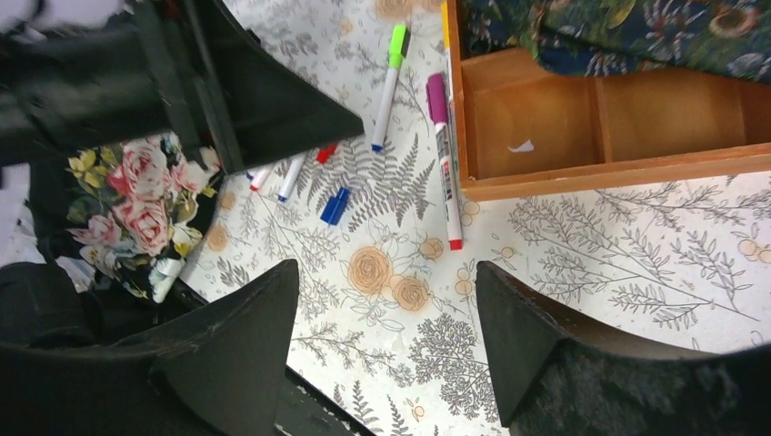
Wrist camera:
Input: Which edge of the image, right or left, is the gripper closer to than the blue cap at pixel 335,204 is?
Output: right
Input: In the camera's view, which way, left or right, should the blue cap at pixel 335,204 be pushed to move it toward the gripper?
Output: right
